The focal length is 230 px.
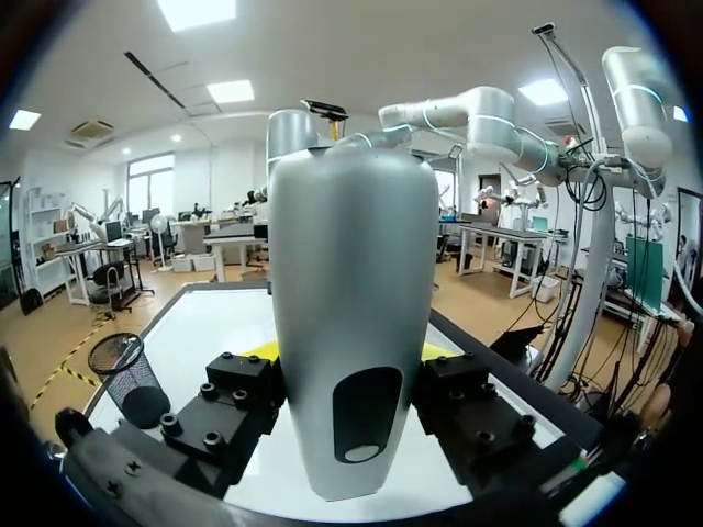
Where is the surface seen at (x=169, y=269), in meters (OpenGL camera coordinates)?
(-3.139, -0.226, -3.117)

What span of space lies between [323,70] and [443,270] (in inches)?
130.86

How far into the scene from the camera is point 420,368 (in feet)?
0.274

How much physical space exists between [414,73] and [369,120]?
1850 millimetres

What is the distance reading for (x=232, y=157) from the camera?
436.6 centimetres

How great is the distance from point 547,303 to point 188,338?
10.618 feet

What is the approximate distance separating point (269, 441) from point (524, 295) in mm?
3184

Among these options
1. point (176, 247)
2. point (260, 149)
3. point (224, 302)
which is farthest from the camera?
point (260, 149)

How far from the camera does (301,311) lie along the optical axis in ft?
0.222

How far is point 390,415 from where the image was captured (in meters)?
0.075

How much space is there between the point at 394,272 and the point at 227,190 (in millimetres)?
5462

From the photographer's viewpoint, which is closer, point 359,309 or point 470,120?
point 359,309

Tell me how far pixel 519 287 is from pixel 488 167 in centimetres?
394.9

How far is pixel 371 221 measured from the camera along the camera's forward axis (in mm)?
61

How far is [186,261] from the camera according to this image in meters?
3.065

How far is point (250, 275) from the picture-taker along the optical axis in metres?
2.345

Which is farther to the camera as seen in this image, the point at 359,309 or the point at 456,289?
the point at 456,289

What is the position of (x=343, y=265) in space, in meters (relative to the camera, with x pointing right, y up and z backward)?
(-0.002, -0.002, -0.062)

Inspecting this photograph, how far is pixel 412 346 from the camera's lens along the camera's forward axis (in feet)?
0.244

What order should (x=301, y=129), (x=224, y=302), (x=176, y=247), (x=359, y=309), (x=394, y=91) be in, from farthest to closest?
(x=176, y=247)
(x=394, y=91)
(x=224, y=302)
(x=301, y=129)
(x=359, y=309)

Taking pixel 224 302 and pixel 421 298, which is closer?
pixel 421 298

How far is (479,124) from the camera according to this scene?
1.343 feet

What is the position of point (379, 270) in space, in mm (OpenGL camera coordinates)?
(8, -4, -64)
